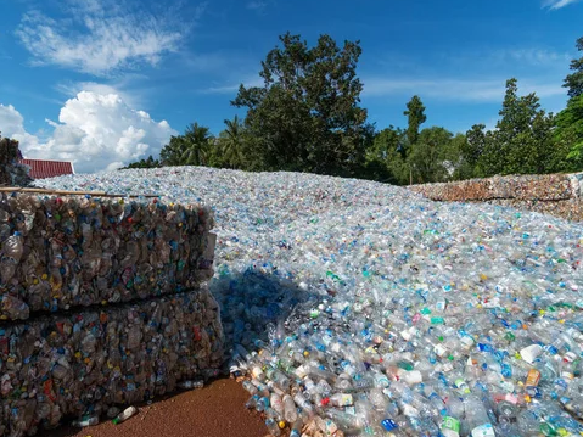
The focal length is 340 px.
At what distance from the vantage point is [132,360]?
227 centimetres

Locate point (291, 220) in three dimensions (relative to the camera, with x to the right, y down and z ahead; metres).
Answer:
(-0.03, 0.06, 8.32)

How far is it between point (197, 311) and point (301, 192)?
299 inches

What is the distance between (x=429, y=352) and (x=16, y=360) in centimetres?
290

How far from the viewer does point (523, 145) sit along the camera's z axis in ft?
55.2

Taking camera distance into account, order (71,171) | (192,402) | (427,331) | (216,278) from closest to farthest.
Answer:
1. (192,402)
2. (427,331)
3. (216,278)
4. (71,171)

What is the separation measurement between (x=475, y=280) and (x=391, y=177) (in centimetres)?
2391

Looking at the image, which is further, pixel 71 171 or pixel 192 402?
pixel 71 171

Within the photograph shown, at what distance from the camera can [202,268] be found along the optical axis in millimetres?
2736

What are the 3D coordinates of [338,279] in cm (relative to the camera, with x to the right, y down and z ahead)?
(54, 72, 406)

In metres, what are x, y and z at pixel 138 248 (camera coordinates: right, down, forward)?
(-1.09, 0.22, 2.32)

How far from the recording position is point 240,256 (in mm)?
4769

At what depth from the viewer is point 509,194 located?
37.3ft

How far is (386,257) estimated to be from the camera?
477cm

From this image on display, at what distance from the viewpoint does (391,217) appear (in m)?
6.32

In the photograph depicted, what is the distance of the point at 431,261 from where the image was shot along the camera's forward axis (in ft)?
14.9

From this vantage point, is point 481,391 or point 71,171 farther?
point 71,171

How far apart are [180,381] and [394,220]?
4.55 meters

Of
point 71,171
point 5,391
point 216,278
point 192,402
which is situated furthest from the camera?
point 71,171

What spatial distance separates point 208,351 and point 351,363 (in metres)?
1.15

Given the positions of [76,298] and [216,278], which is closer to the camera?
[76,298]

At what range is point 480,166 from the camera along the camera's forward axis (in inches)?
768

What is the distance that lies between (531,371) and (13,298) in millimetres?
3384
